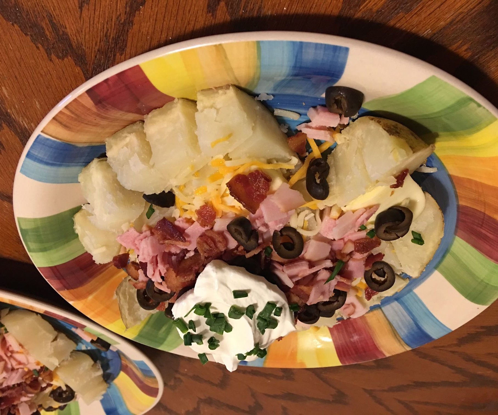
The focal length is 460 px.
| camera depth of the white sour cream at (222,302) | 25.3 cm. |
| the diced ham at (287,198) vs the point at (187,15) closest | The point at (187,15). |
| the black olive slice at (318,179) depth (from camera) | 24.1 cm. |
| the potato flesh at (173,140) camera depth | 22.6 cm. |
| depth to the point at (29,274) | 32.1 cm. |
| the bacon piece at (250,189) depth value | 23.8 cm. |
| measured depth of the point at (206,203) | 25.6 cm. |
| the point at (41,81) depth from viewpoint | 22.7 cm. |
